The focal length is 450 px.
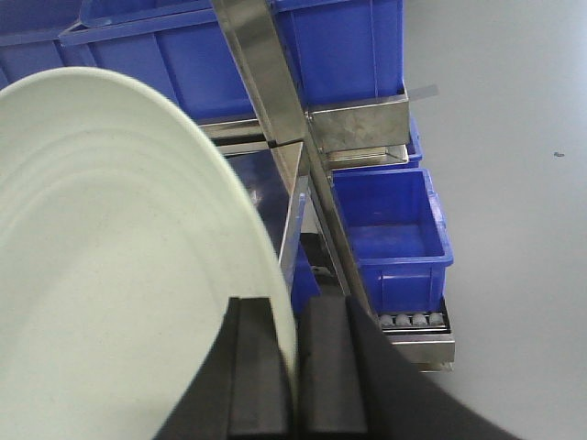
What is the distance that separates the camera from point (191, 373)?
0.487 ft

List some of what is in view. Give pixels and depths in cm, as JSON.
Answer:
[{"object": "plate", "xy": [111, 276], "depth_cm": 16.5}, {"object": "steel rack post", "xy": [275, 109], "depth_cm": 59.2}]

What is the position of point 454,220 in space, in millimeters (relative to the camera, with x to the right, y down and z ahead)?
(528, 49, 1495)

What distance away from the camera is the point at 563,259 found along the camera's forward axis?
49.32 inches

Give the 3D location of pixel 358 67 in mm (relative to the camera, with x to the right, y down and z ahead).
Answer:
(88, -189, 621)

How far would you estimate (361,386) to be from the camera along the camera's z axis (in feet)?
0.278

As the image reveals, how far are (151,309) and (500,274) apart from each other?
1.297m

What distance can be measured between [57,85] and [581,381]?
119.0 cm

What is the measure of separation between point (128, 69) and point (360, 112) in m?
0.341

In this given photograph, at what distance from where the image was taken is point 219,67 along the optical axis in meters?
0.642

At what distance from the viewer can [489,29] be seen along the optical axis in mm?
2550

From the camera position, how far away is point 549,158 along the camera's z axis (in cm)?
158.0

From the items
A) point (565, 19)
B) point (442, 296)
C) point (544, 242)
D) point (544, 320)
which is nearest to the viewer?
point (442, 296)

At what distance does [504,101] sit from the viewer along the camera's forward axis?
194.0 cm

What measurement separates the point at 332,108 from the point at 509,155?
49.39 inches

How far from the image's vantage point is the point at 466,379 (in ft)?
3.578

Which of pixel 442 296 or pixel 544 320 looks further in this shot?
pixel 544 320

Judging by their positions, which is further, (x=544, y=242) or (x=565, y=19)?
(x=565, y=19)
